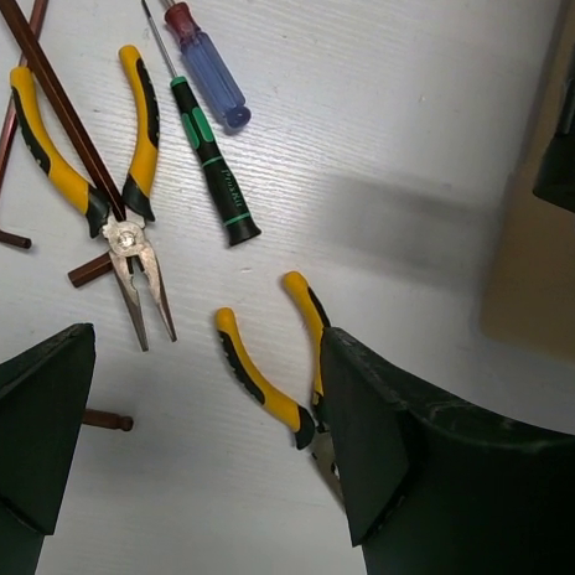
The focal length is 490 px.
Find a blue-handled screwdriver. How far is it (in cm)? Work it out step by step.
Pixel: (208, 70)
Edges: (184, 61), (212, 44)
Size in pixels = sqrt((212 - 184)**2 + (61 - 44)**2) = 33 px
True size ~ 1.8 cm
Distance = focal length * true size / size in pixels = 490 * 1.8 / 33 = 26.7 cm
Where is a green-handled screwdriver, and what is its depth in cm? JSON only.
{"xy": [224, 190], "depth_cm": 26.9}
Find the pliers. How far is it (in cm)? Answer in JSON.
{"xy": [125, 234], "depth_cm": 26.1}
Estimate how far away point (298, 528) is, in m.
0.300
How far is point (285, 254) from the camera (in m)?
0.289
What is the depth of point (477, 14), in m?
0.292
